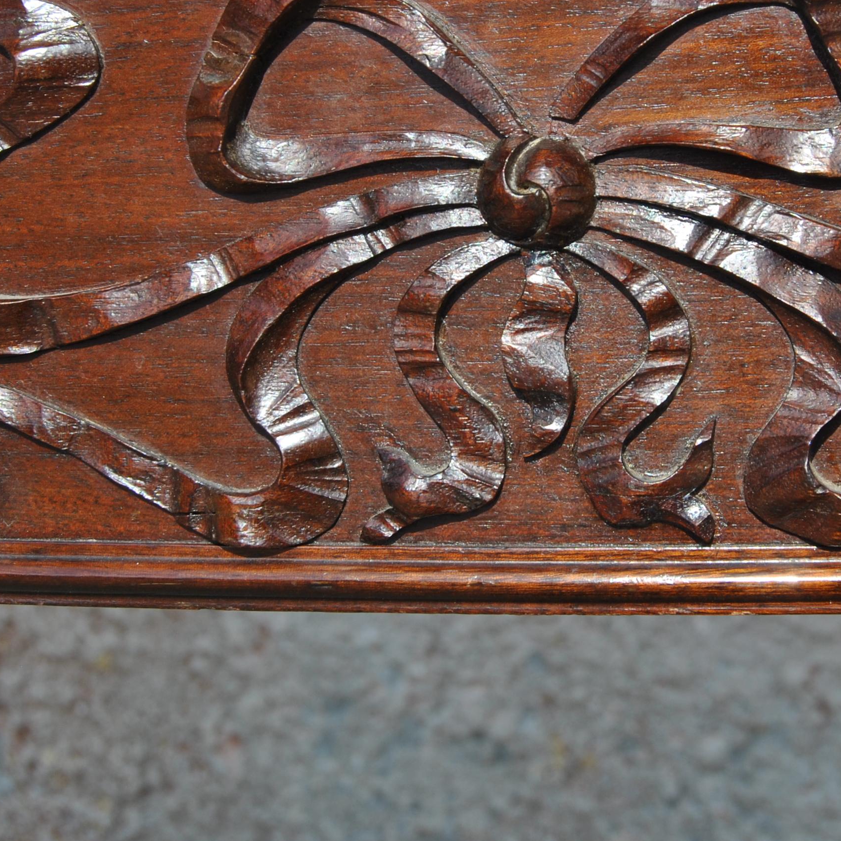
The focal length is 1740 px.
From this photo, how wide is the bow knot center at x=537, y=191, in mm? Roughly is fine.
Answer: Approximately 21 mm.
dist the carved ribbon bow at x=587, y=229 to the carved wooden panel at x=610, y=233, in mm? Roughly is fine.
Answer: Approximately 4 mm.
